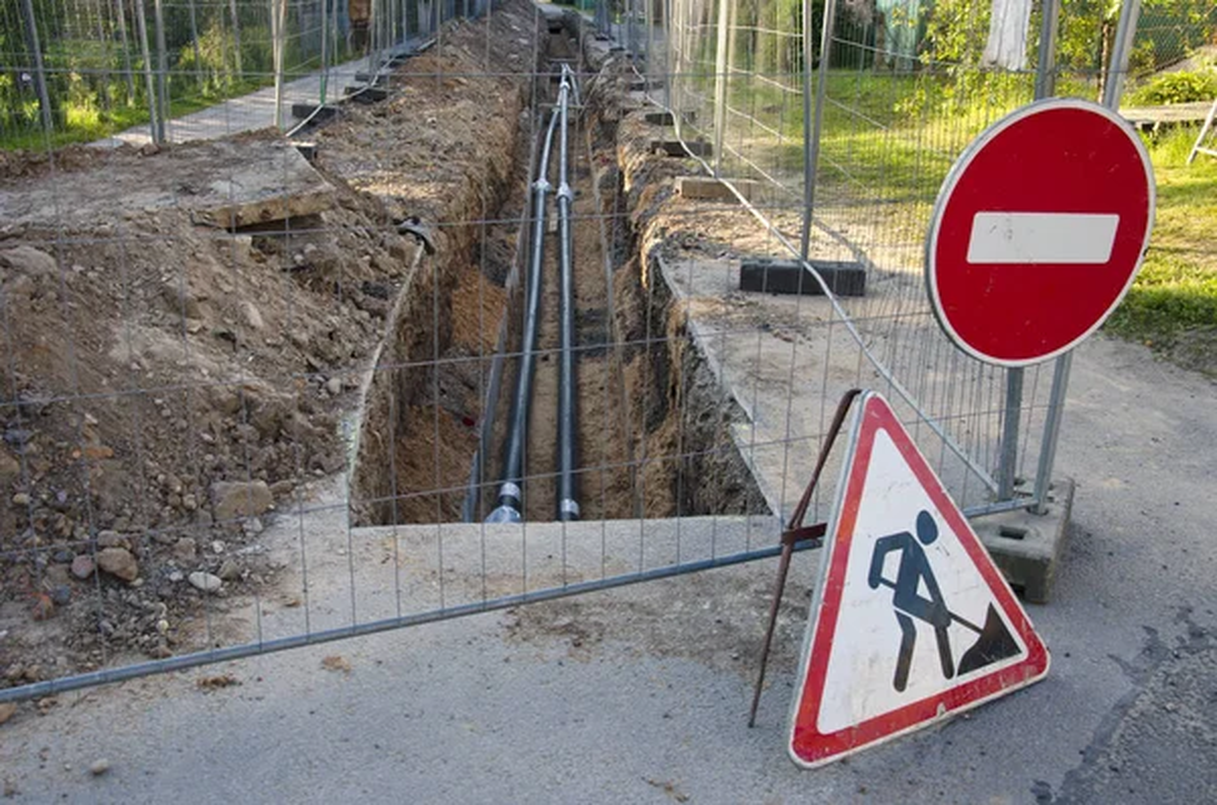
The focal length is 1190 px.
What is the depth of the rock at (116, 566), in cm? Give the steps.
Opposite edges: (96, 551), (138, 572)
Actual size ≈ 15.8 cm
Size in the image = √((138 - 96)² + (572 - 551)²) = 47 px
Depth = focal length · actual size / size in the image = 1190 · 15.8 / 47 = 400.0 cm
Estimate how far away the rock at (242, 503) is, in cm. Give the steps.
Opposite edges: (212, 501), (273, 498)
Actual size ≈ 24.5 cm
Size in the image = √((273 - 212)² + (501 - 498)²) = 61 px
Depth = focal length · actual size / size in the image = 1190 · 24.5 / 61 = 478.0 cm
